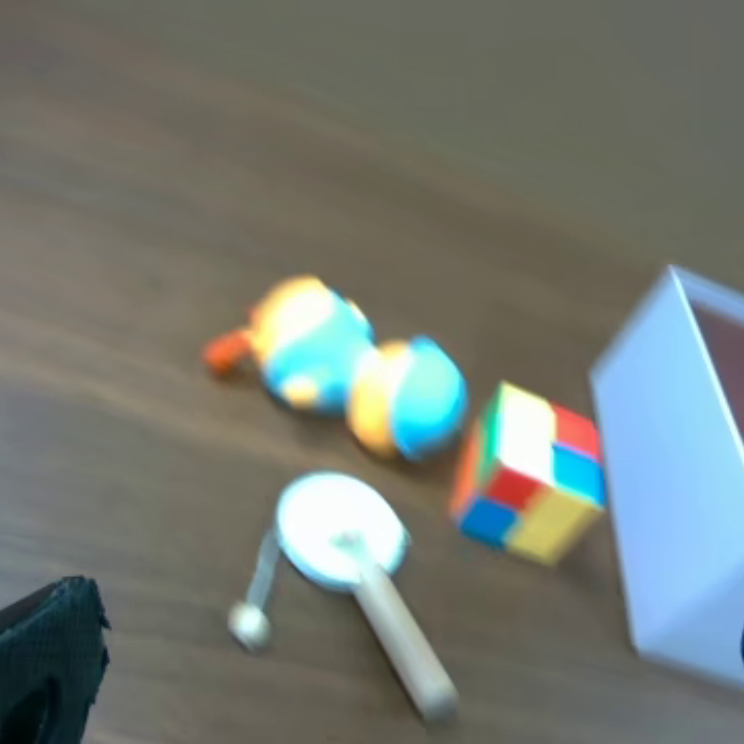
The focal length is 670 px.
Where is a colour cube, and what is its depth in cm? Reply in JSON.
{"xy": [530, 488], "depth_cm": 28.5}
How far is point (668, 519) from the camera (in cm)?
30.5
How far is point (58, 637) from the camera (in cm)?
8.4
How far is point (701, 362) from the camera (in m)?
0.318
